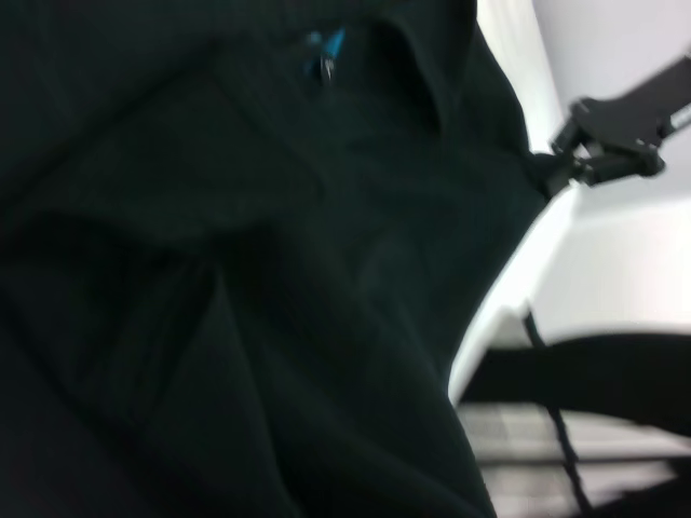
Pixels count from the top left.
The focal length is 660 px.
lens-to-point at (580, 57) distance ... 81.6 cm.
real distance the point at (654, 312) to the point at (580, 57) ... 43.8 cm.
camera depth of the point at (686, 168) ... 93.1 cm.
distant one of the point at (553, 64), the point at (654, 249) ... The point at (654, 249).
the point at (654, 312) depth from viewpoint ... 103.0 cm.
